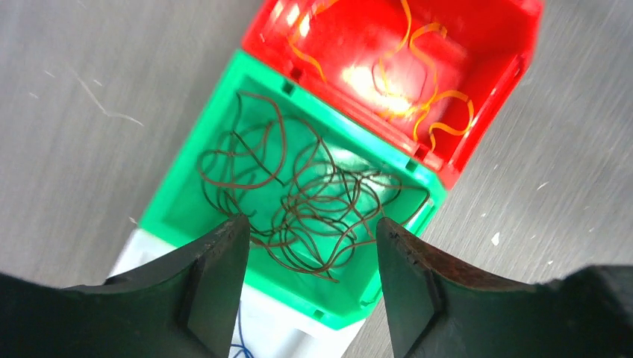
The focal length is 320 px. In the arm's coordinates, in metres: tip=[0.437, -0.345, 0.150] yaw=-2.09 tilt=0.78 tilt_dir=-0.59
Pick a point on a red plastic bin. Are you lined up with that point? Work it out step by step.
Red plastic bin: pixel (328, 41)
Spot straight below the gripper: (302, 188)
Error right in the picture ~ 0.020 m
Error up in the picture ~ 0.118 m
Picture right, in the arm's axes = (cos(yaw), sin(yaw)) = (cos(-2.09), sin(-2.09)) = (-0.496, -0.868)
Picture up, in the arm's axes = (-sin(yaw), cos(yaw)) = (0.868, -0.496)
Move = error right * picture right + error up * picture up = 0.020 * (-0.496, -0.868) + 0.118 * (0.868, -0.496) = (0.093, -0.076) m
Target = tip + move = (0.437, -0.345) + (0.093, -0.076) = (0.530, -0.421) m
Distance to move = sqrt(0.093**2 + (-0.076)**2) = 0.120 m
Lined up (within 0.02 m)? 0.120 >= 0.02, so no
